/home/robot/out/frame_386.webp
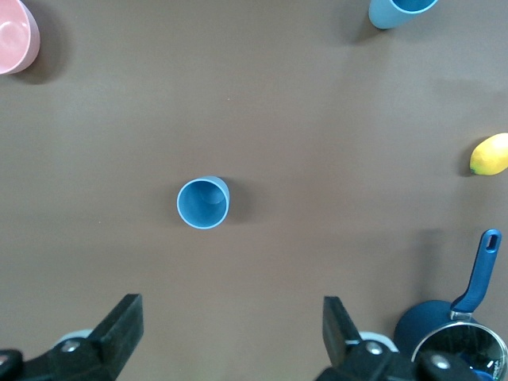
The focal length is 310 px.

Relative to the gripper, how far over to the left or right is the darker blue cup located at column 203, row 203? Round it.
8 cm to the left
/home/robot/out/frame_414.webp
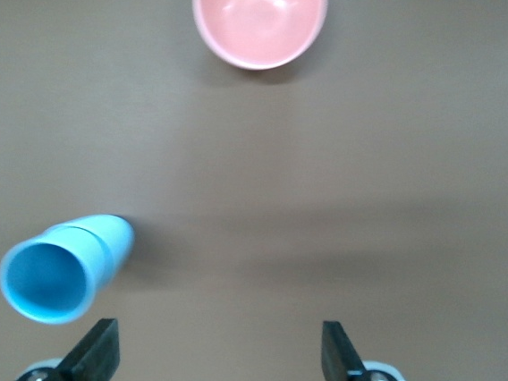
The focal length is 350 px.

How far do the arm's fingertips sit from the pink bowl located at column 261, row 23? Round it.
~36 cm
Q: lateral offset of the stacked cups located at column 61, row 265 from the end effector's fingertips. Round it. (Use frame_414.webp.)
19 cm to the left
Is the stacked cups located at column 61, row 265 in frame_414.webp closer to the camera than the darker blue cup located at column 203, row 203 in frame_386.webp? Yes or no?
Yes
